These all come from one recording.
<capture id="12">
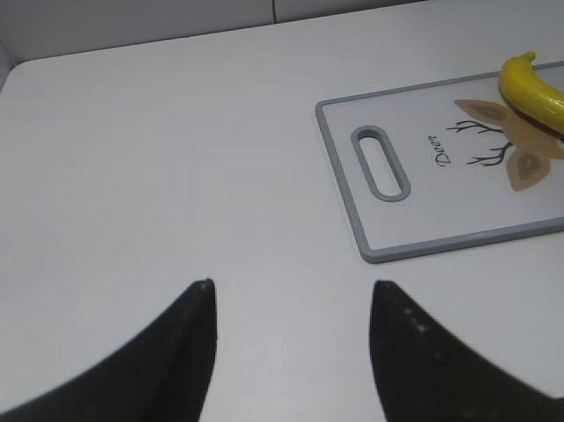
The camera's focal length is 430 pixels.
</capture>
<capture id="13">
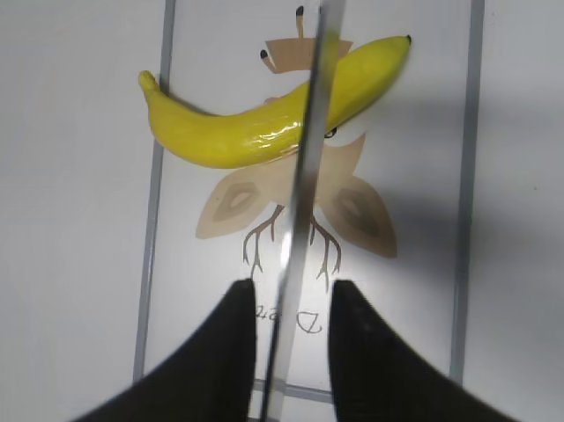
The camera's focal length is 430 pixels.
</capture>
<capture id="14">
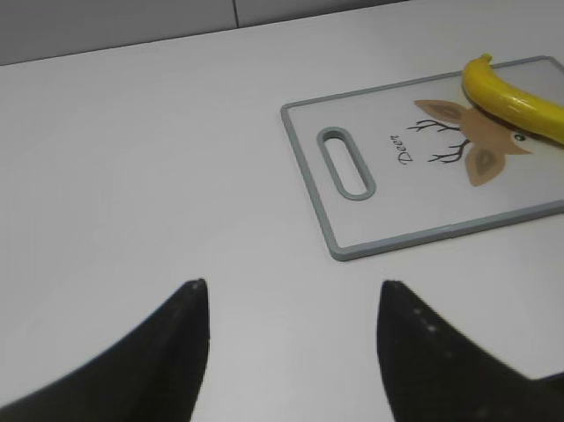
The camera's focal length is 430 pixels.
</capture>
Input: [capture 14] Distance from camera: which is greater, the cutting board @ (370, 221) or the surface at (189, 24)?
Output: surface at (189, 24)
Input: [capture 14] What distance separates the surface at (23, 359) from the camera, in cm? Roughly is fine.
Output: 35
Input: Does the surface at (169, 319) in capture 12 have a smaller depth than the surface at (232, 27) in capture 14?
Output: yes
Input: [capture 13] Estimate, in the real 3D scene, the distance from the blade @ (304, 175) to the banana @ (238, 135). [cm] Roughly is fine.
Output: 5
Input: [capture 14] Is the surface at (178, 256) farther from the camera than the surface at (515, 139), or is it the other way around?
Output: surface at (515, 139)
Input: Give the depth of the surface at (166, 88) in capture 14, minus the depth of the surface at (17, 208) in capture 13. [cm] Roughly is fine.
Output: 22
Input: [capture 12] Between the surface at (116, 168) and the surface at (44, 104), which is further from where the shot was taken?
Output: surface at (44, 104)
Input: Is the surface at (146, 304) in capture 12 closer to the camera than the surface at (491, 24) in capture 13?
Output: no
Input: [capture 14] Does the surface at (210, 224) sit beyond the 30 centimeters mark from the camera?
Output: yes
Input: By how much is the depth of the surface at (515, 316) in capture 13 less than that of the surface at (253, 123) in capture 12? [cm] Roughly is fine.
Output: 24
